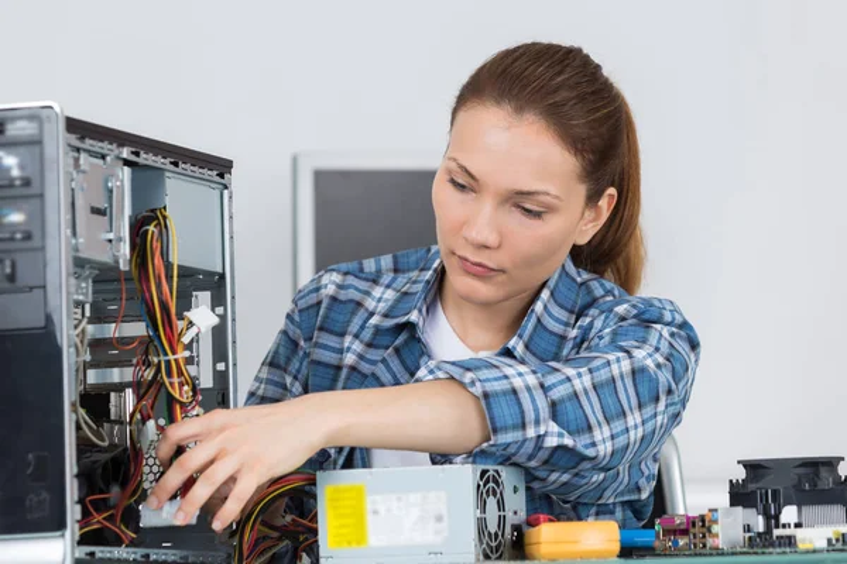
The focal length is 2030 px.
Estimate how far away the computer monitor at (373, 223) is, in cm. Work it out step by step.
Edges: (292, 220), (434, 220)
Actual size ≈ 26.2 cm
Size in pixels = 434 - 292 = 142 px
Depth = focal length · actual size / size in pixels = 2030 · 26.2 / 142 = 374.5 cm
